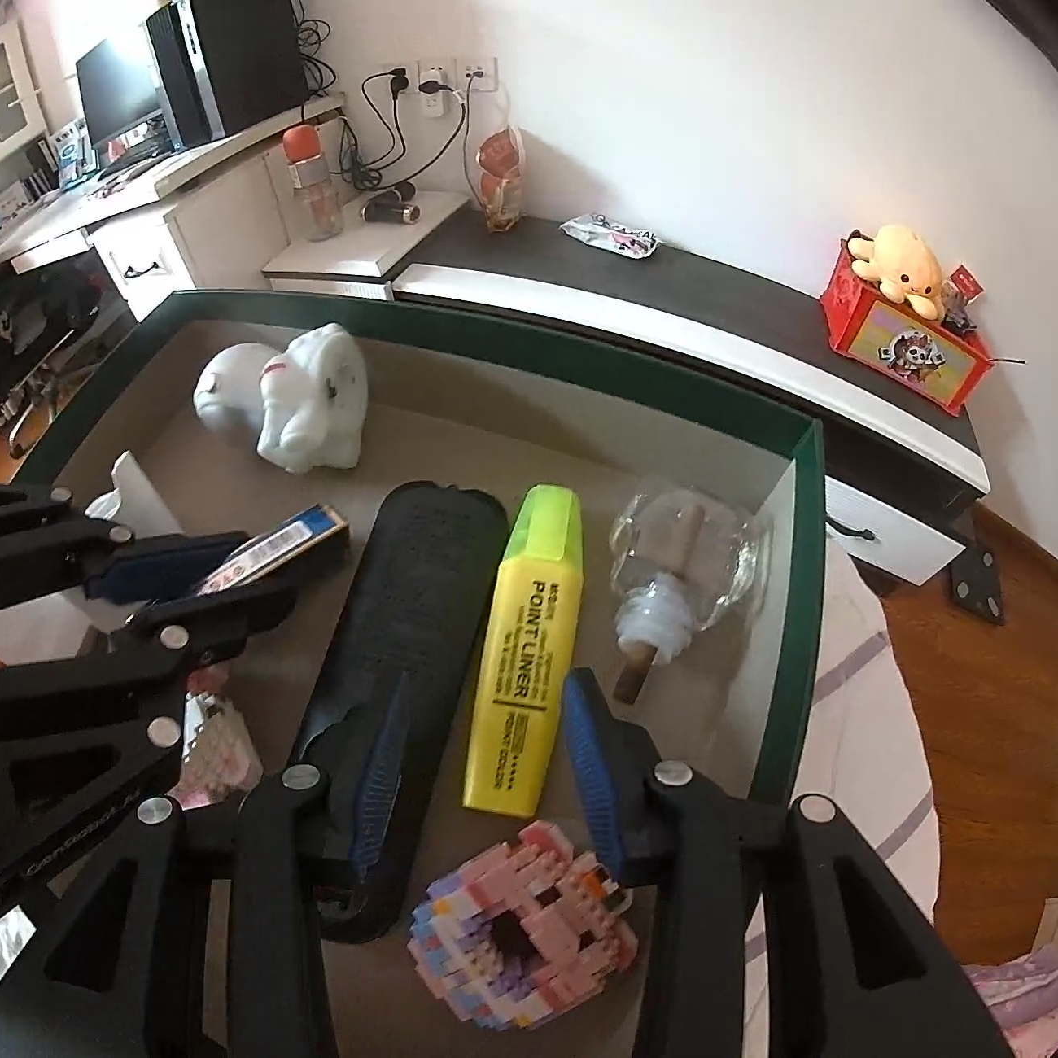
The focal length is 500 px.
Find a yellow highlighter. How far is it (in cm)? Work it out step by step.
Pixel: (533, 644)
Endpoints: (484, 641), (572, 659)
Size in the image = √((572 − 484)² + (659 − 641)²) = 90 px
Actual size ≈ 2.6 cm
Depth = focal length × actual size ÷ size in the image = 500 × 2.6 ÷ 90 = 14.4 cm
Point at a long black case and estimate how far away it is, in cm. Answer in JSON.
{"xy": [411, 587], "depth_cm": 15.5}
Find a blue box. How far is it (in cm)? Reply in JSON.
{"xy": [301, 530], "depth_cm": 15.1}
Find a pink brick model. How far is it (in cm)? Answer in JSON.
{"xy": [533, 920], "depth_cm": 9.7}
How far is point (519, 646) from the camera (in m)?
0.142
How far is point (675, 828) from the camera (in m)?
0.067
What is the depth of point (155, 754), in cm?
7.9
